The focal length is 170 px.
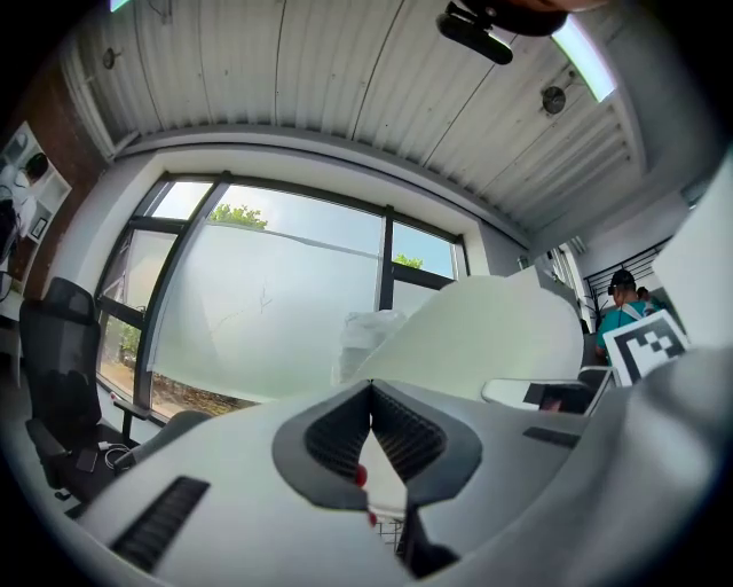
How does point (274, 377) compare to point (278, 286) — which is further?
point (278, 286)

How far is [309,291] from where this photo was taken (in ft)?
3.785

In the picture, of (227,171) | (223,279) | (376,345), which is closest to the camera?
(376,345)

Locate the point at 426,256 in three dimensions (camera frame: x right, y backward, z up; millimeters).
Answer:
(571, -1607, 376)

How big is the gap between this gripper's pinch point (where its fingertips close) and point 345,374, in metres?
0.466

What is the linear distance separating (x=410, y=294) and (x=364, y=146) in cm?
133.4

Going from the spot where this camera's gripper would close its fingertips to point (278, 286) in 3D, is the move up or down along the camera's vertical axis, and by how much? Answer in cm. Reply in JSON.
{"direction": "up", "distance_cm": 11.3}

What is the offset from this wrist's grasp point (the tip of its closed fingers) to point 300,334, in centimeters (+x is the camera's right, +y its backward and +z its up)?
(-44.1, -94.6, -20.1)

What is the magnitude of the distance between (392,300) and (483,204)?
4.926 feet

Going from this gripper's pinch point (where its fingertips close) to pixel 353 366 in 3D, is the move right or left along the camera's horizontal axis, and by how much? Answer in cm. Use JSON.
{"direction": "left", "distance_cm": 5.4}

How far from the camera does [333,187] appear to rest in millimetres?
1380

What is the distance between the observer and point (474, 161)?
118.2 cm

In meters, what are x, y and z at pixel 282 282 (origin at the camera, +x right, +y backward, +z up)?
(-0.588, -1.114, 0.084)

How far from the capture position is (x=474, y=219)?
153.9cm

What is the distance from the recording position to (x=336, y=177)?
50.29 inches

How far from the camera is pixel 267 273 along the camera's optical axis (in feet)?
3.605

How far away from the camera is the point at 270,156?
42.01 inches

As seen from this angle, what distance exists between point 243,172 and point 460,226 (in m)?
2.210

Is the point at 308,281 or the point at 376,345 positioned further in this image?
the point at 308,281

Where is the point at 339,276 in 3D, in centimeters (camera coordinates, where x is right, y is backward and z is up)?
(-20.8, -125.0, 13.2)

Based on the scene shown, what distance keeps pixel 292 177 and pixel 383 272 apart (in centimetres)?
116.5

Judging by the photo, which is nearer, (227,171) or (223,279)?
(223,279)

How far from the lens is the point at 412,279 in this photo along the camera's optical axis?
4.572ft

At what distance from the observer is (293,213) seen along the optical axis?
1295mm

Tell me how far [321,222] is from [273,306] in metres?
0.772

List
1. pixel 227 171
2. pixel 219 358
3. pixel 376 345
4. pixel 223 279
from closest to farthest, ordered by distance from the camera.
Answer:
pixel 376 345
pixel 219 358
pixel 223 279
pixel 227 171

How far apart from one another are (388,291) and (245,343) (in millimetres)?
1032
